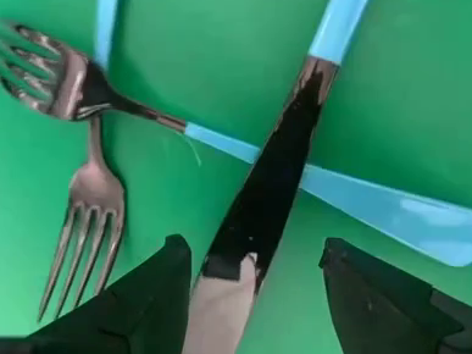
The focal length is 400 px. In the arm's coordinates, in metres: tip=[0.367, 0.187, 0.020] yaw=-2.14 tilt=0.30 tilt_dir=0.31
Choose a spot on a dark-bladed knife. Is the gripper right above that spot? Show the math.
Dark-bladed knife: at (276, 177)
Going straight down, the gripper lands at: (266, 250)
Error right in the image ≈ 0.002 m
Error up in the image ≈ 0.020 m
Image right, in the arm's axes = (cos(yaw), sin(yaw)) = (cos(-2.14), sin(-2.14)) = (-0.539, -0.842)
Image up, in the arm's axes = (-sin(yaw), cos(yaw)) = (0.842, -0.539)
Move = error right × image right + error up × image up = 0.002 × (-0.539, -0.842) + 0.020 × (0.842, -0.539) = (0.016, -0.012) m
Goal = tip + move = (0.367, 0.187) + (0.016, -0.012) = (0.383, 0.175) m
Distance to move = √(0.016² + (-0.012)²) = 0.02000 m
Lined up (within 0.02 m)? 0.02000 ≥ 0.02, so no
